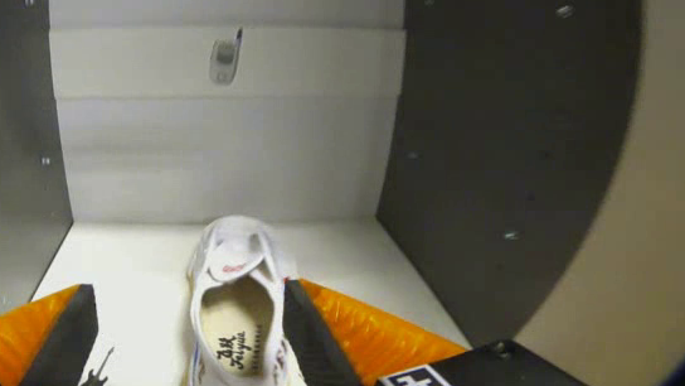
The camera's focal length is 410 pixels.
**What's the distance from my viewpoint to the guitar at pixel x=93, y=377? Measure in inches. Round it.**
8 inches

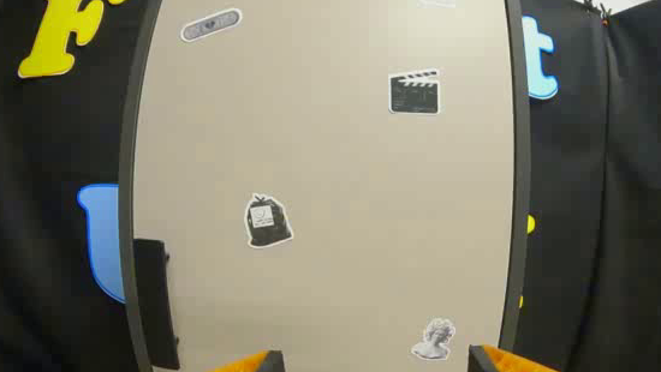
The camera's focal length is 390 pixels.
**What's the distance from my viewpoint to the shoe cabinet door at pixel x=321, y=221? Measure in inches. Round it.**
13 inches

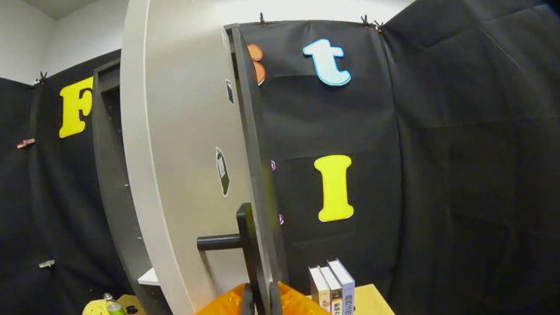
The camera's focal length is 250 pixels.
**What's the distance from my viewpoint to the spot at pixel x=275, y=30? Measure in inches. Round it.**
38 inches

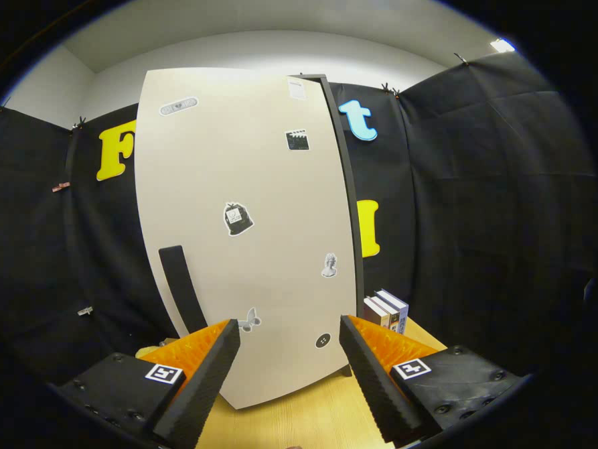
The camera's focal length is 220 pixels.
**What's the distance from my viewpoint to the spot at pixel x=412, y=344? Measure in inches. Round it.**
4 inches

